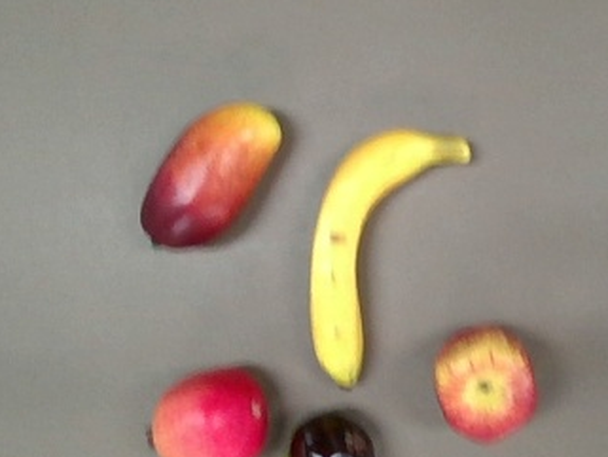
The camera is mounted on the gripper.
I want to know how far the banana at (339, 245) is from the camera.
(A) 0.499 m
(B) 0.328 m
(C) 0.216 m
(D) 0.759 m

(A)

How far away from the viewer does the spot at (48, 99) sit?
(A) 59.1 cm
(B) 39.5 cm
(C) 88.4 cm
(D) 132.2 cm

(A)

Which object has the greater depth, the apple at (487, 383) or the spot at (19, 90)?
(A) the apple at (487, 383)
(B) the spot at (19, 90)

(B)

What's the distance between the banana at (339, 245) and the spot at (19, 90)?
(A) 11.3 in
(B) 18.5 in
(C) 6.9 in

(A)

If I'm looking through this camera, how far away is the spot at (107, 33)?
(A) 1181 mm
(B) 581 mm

(B)

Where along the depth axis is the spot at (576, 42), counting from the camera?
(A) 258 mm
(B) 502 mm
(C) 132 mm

(B)

